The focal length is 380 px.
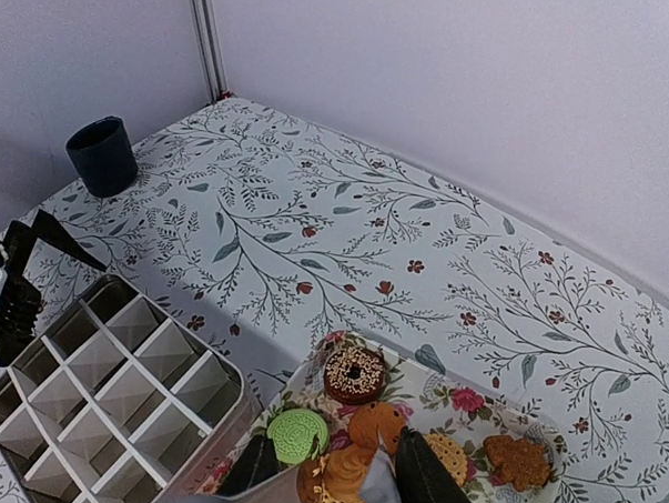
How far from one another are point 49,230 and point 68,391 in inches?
5.20

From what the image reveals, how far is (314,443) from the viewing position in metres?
0.23

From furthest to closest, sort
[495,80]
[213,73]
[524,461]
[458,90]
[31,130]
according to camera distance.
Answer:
1. [213,73]
2. [31,130]
3. [458,90]
4. [495,80]
5. [524,461]

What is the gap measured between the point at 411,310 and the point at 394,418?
10.4cm

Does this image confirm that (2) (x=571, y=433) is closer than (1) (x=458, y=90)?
Yes

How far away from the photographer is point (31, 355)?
0.24 metres

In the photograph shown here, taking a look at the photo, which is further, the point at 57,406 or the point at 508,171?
the point at 508,171

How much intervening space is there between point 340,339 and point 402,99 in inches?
12.49

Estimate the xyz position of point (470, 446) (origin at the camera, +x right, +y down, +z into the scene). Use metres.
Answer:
(0.097, 0.139, 0.233)

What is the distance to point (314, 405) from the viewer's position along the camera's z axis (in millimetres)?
264

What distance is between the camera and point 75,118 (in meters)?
0.51

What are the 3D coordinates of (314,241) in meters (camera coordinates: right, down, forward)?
(-0.020, -0.010, 0.387)

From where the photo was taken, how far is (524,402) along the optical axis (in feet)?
0.84

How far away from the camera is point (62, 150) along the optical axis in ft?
1.71

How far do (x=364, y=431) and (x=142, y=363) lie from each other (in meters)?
0.17

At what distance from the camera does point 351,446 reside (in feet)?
0.77

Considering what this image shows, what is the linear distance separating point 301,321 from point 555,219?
31.4 centimetres

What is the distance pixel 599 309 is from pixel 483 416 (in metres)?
0.18

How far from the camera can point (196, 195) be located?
453 mm

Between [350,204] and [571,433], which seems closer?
[571,433]

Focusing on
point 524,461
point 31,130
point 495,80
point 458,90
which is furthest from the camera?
point 31,130

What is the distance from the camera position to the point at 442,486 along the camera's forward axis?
62 mm

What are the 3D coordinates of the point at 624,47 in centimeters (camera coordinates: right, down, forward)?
(26.2, -18.5, 23.7)
